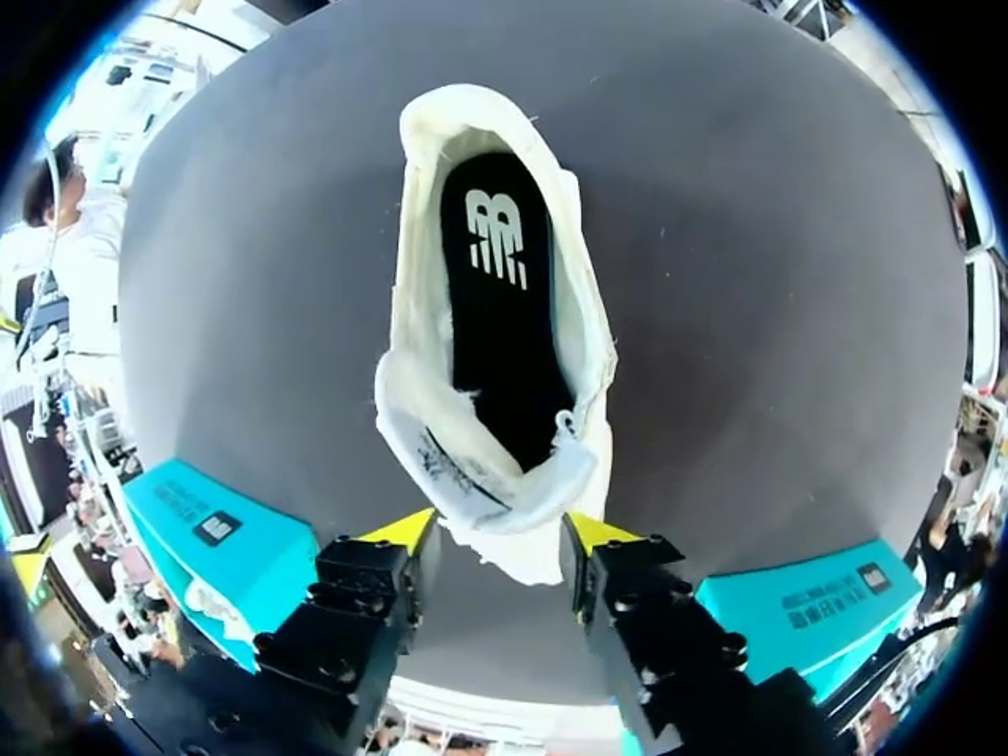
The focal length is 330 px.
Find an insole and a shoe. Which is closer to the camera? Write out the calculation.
Insole: at (495, 216), depth ≈ 16.2 cm
Shoe: at (498, 363), depth ≈ 18.5 cm
Comparison: 16.2 < 18.5
Closer to the camera: insole
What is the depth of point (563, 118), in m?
0.175
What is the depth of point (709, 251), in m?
0.181
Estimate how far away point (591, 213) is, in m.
0.190
